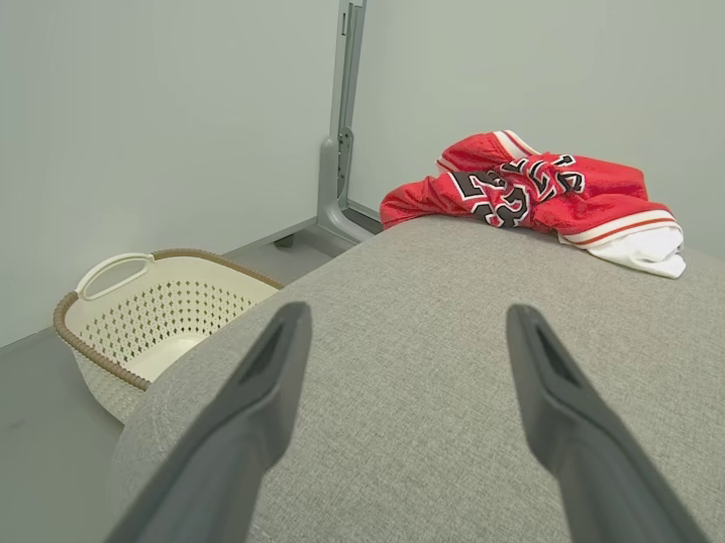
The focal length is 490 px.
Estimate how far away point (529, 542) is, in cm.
22.4
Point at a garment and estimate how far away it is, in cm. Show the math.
Position in the image: (535, 192)
Edges: (429, 176), (676, 219)
Apparent size = sqrt((676 - 429)^2 + (219 - 176)^2) = 251 px
True size: about 23.3 cm
Distance = focal length * true size / apparent size = 490 * 23.3 / 251 = 45.5 cm
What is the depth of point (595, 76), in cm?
75.9
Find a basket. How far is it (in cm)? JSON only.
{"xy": [161, 315], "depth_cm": 73.7}
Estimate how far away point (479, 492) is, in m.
0.24
